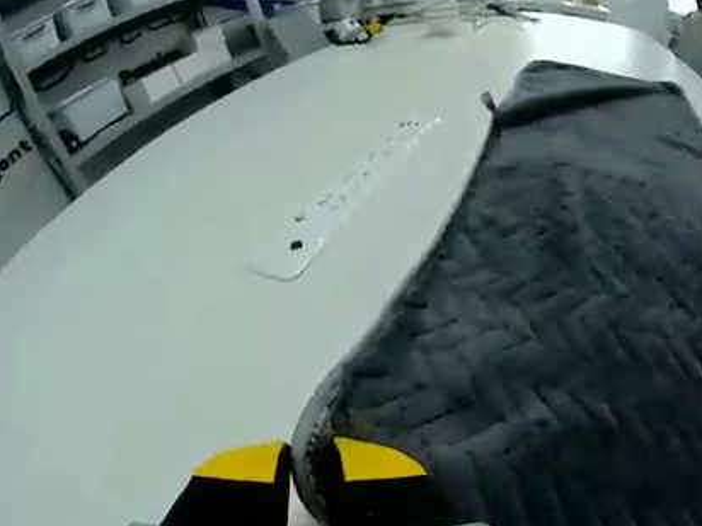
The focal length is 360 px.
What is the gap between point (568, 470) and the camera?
0.314 feet

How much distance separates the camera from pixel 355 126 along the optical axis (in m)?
0.433

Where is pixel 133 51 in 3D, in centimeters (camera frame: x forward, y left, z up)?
(184.3, 142.2, 149.8)

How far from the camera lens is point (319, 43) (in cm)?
218.1

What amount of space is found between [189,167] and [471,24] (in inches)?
43.96

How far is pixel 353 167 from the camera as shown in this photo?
35.0 cm

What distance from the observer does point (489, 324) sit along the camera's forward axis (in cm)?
16.3

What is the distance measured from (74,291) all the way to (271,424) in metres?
0.302

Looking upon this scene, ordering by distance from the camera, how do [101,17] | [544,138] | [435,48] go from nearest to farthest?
[544,138] < [435,48] < [101,17]

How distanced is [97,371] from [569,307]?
313mm

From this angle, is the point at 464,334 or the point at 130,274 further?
the point at 130,274

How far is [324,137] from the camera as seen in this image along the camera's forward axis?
430mm

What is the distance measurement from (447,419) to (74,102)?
2.101 meters

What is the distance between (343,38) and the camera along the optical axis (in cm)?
101.9

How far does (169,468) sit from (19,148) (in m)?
2.343

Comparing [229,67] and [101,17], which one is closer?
[101,17]

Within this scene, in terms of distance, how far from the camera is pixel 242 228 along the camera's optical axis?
313mm

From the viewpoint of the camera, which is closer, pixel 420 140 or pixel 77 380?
pixel 77 380

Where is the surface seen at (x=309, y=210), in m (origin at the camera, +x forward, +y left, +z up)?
(0.310, 0.036, 0.046)

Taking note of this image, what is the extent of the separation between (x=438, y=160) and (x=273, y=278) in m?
0.191

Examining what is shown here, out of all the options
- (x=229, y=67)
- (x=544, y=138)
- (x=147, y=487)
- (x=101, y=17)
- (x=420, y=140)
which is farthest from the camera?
(x=229, y=67)

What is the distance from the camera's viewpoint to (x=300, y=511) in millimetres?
133

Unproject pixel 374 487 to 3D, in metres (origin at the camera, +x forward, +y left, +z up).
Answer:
(0.075, -0.007, -0.054)
